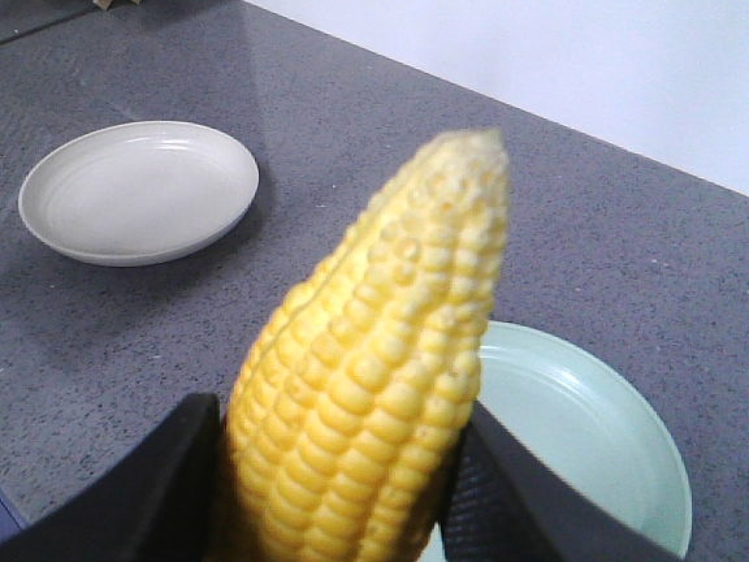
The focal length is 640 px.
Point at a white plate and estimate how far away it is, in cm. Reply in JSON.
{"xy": [137, 190], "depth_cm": 59.6}
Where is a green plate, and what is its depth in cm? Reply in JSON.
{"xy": [567, 431], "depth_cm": 39.3}
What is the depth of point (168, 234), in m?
0.550
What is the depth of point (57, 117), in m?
0.708
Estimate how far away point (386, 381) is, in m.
0.093
